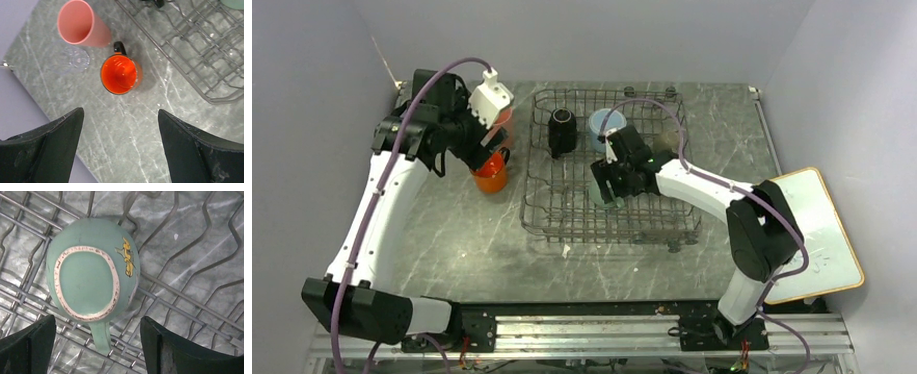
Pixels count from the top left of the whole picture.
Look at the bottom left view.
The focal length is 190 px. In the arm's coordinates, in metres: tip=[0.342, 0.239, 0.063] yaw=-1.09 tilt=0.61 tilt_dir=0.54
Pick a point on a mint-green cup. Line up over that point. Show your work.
Mint-green cup: at (91, 278)
Where the gripper would land: (101, 317)
Gap right in the image ≈ -0.005 m
Gap up in the image ≈ 0.034 m
Image right, in the arm's axes = (cos(yaw), sin(yaw)) = (cos(-1.09), sin(-1.09)) = (0.462, -0.887)
Image up, in the arm's axes = (-sin(yaw), cos(yaw)) = (0.887, 0.462)
Move = gap right × image right + gap up × image up = -0.005 × (0.462, -0.887) + 0.034 × (0.887, 0.462) = (0.028, 0.020) m
New position = tip + move = (0.342, 0.239) + (0.028, 0.020) = (0.370, 0.259) m
Length of the move = √(0.028² + 0.020²) = 0.034 m
Lined up before moving (within 0.02 m)? 0.034 ≥ 0.02, so no
